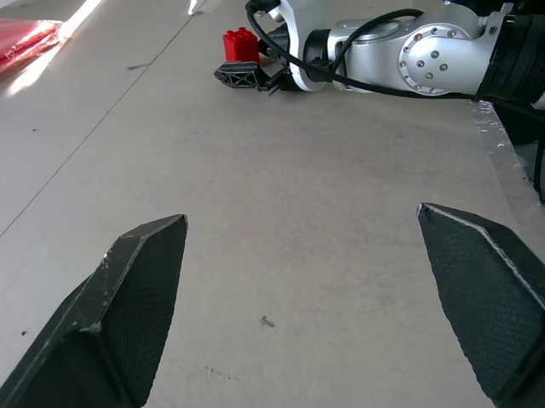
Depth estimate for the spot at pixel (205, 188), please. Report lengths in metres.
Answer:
Roughly 0.274 m.
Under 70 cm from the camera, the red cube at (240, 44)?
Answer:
Yes.
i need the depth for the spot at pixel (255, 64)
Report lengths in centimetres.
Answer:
Estimated at 34.7 cm.
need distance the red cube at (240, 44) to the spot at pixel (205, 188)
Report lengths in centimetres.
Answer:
~19.7 cm
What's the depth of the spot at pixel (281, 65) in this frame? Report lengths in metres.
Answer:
The depth is 0.386 m.
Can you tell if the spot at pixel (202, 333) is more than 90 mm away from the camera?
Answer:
Yes.
